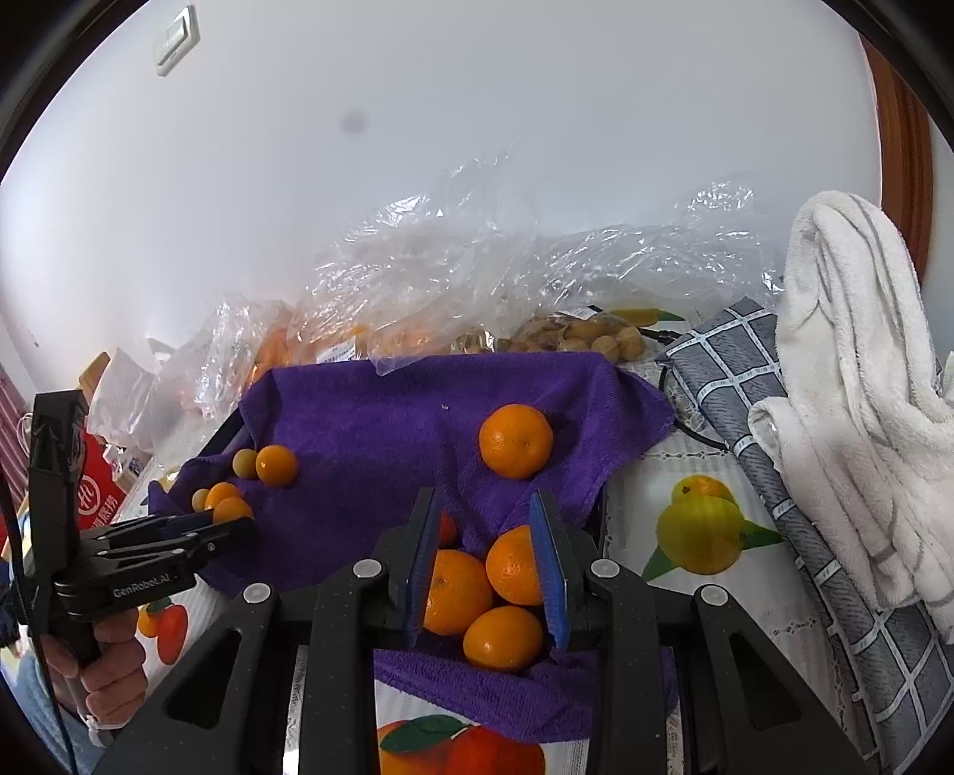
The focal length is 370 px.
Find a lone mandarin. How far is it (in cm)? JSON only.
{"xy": [515, 440], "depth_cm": 19.7}
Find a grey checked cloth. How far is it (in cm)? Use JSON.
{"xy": [733, 357], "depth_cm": 19.7}
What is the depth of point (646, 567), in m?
0.16
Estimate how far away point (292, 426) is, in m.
0.31
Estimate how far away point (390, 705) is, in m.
0.13
